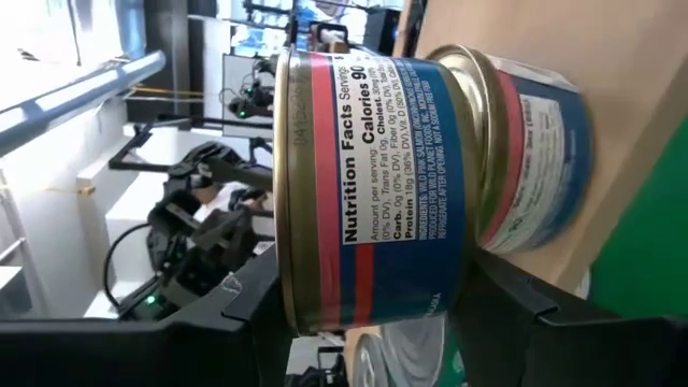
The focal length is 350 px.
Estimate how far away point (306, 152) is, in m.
0.07
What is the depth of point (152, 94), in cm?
373.6
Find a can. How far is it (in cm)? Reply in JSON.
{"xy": [376, 162], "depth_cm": 7.4}
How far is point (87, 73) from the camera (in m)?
2.88
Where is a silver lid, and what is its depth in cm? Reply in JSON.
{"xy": [412, 337], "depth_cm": 17.3}
